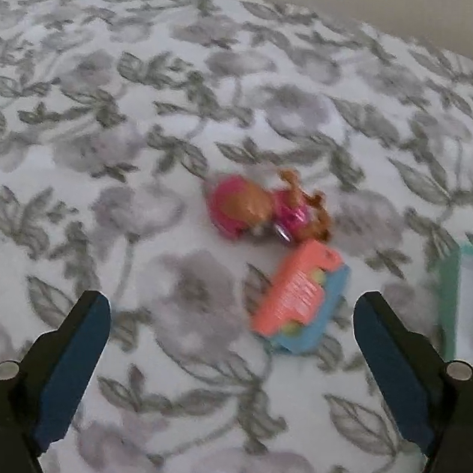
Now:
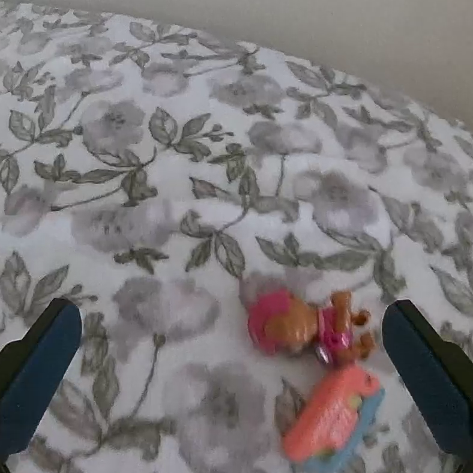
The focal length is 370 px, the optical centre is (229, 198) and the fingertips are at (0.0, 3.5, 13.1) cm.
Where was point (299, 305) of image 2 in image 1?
[253, 190]
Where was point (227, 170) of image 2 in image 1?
[188, 92]
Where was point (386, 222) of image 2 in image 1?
[339, 121]
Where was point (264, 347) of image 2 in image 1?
[228, 233]
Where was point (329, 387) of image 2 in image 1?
[291, 263]
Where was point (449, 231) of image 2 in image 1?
[403, 127]
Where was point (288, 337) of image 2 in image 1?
[244, 215]
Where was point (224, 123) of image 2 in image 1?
[184, 57]
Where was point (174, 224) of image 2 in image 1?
[141, 139]
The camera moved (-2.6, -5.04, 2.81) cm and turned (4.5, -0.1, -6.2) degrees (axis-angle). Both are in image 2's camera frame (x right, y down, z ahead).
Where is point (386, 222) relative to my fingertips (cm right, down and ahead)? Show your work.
Same point in image 1: (339, 121)
Lens distortion: too large to triangulate
Depth ≈ 27.5 cm
Right of the camera ≈ 12.5 cm
Down from the camera ≈ 1.9 cm
From the fingertips = (right, down, depth) - fingertips = (12.5, 1.9, 27.5) - (0.0, 3.5, 13.1) = (12.5, -1.6, 14.4) cm
Would closing now pinch that exact spot? no
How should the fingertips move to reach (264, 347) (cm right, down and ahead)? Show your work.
Same point in image 1: (228, 233)
Lens distortion: too large to triangulate
Depth ≈ 20.7 cm
Right of the camera ≈ 2.1 cm
Down from the camera ≈ 8.9 cm
From the fingertips = (right, down, depth) - fingertips = (2.1, 8.9, 20.7) - (0.0, 3.5, 13.1) = (2.1, 5.4, 7.6) cm
Would closing now pinch that exact spot? no
